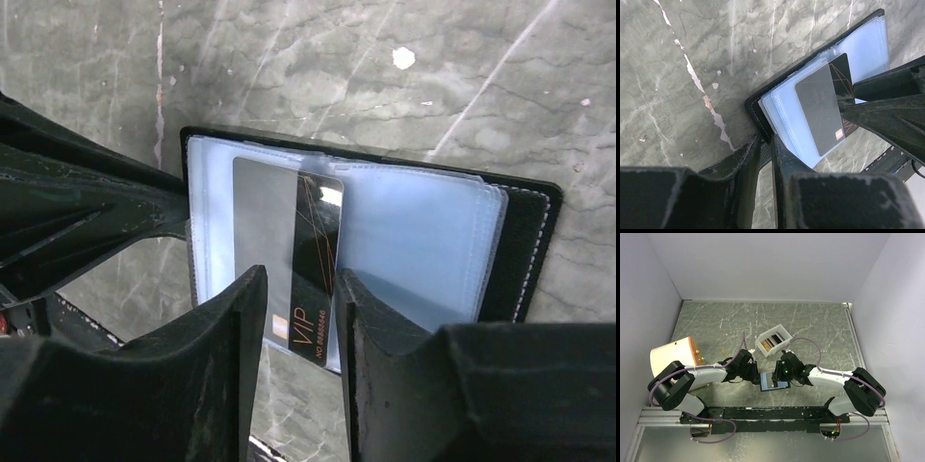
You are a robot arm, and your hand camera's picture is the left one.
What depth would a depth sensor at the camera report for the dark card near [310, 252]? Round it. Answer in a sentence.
That's 15 centimetres.
